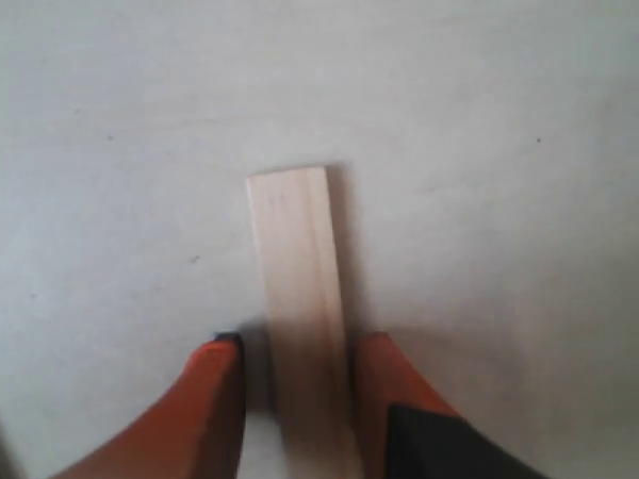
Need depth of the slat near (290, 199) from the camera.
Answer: 4.5 in
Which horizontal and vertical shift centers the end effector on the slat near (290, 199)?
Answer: 0.1 in left and 1.5 in up
